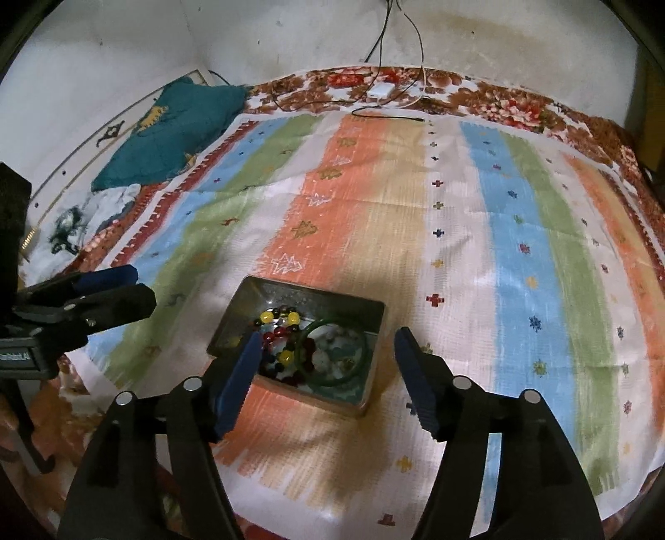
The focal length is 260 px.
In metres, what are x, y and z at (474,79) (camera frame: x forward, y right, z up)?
(0.620, 0.523, 0.707)

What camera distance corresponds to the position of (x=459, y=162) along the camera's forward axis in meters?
0.43

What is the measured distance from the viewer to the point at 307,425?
20.7cm

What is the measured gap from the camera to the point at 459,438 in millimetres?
50

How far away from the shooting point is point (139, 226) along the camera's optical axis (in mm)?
460

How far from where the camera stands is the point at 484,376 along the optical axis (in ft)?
0.68

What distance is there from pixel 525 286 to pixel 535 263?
0.05 m

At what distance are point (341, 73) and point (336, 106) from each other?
28.6cm

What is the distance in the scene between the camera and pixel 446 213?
1.145ft

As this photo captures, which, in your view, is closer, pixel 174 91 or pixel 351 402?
pixel 351 402

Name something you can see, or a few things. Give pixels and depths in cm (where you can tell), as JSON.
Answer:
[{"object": "beads", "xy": [285, 332], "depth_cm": 27.2}, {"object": "teal cushion", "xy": [175, 133], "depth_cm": 58.0}, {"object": "green bangle", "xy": [328, 382]}]

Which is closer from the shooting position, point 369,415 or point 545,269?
point 369,415

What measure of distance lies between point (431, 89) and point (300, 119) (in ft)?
1.54

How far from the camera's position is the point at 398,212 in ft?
1.20

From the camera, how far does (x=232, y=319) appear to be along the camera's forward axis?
23.2 cm

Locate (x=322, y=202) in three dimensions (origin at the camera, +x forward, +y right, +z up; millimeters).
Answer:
(401, -15, 112)

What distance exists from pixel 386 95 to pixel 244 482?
37.78 inches

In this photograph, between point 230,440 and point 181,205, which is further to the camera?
point 181,205
